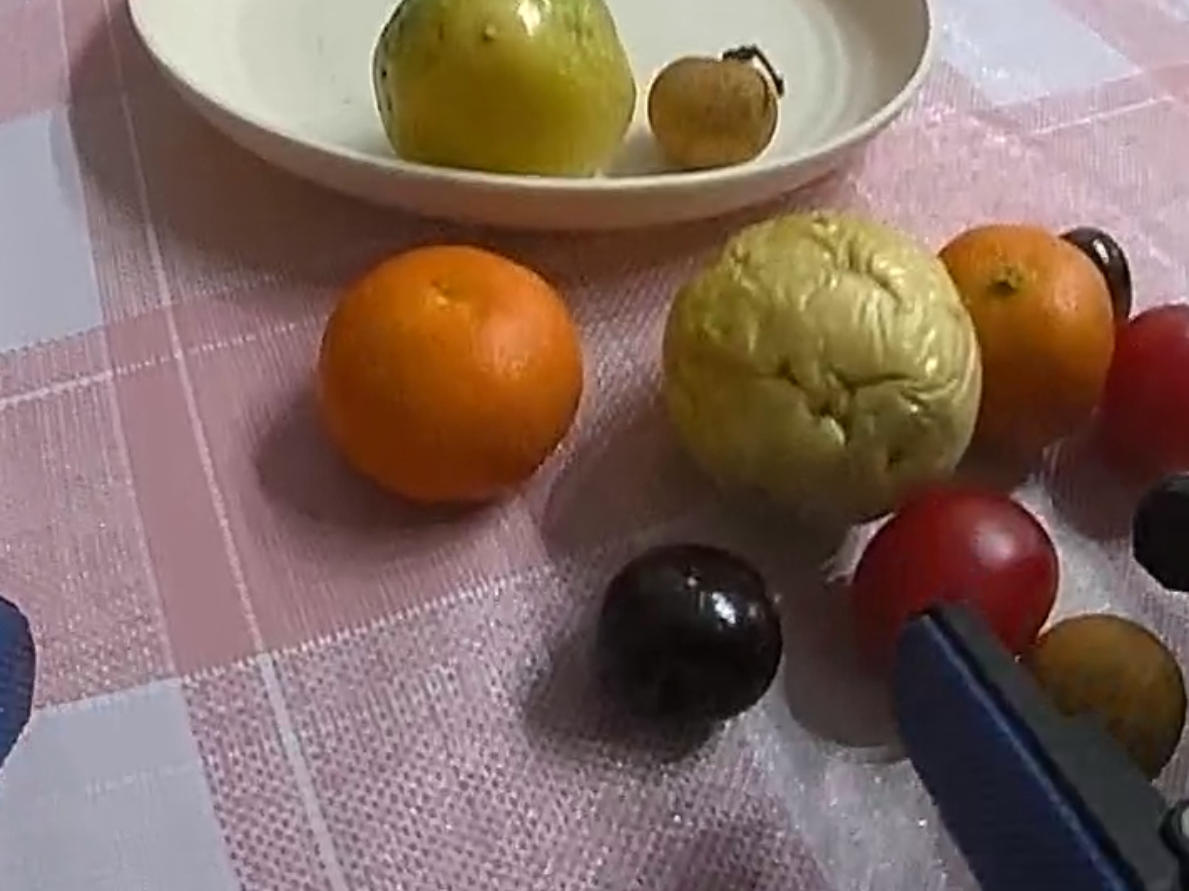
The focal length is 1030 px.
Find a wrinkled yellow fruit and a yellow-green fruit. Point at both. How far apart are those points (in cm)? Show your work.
Wrinkled yellow fruit: pixel (818, 363), depth ~ 14.2 cm
Yellow-green fruit: pixel (500, 62), depth ~ 18.8 cm
Gap across the image ~ 6.9 cm
Depth gap = 18.8 - 14.2 = 4.6 cm
Total distance = sqrt(gap across the image**2 + depth gap**2) = sqrt(6.9**2 + 4.6**2) = 8.3 cm
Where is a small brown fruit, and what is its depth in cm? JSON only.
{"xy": [713, 112], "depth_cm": 21.6}
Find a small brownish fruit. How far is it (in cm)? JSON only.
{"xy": [1111, 686], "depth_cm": 12.4}
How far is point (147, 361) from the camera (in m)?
0.198
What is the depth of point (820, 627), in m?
0.159
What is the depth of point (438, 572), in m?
0.168
